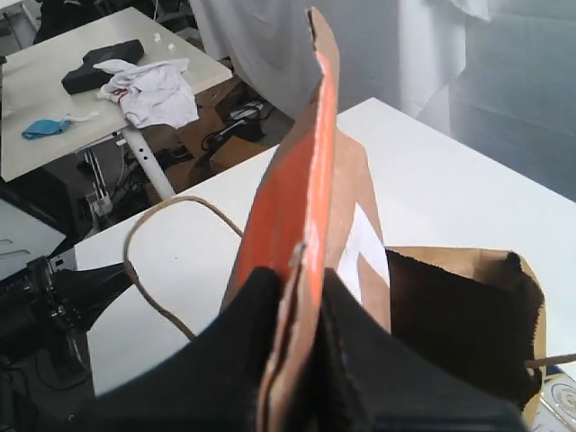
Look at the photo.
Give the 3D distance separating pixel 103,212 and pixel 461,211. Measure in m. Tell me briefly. It comes to 2.10 meters.
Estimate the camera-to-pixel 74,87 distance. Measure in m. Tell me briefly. 1.50 meters, roughly.
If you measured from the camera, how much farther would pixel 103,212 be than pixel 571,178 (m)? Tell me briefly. Pixel 103,212 sits 1.34 meters further back.
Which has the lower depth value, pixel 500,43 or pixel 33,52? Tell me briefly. Pixel 500,43 is nearer.
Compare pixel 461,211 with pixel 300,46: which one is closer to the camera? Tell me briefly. Pixel 461,211, by the look of it.
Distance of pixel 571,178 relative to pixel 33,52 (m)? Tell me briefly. 2.21 meters or so.
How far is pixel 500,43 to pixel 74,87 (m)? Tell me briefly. Around 1.30 meters, point to point.
